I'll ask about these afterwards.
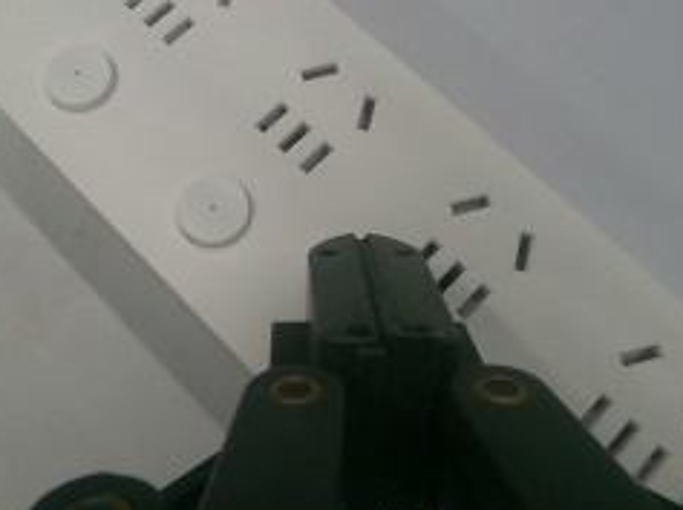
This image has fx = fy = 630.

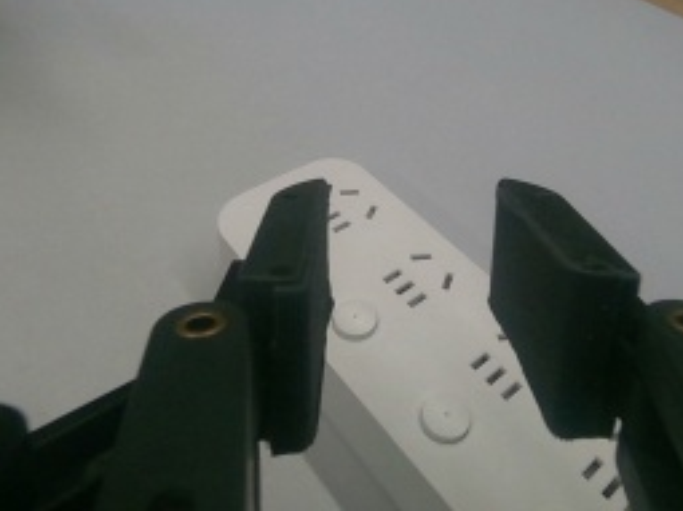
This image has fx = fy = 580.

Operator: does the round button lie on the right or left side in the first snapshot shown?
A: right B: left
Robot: B
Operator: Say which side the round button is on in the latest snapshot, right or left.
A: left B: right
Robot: B
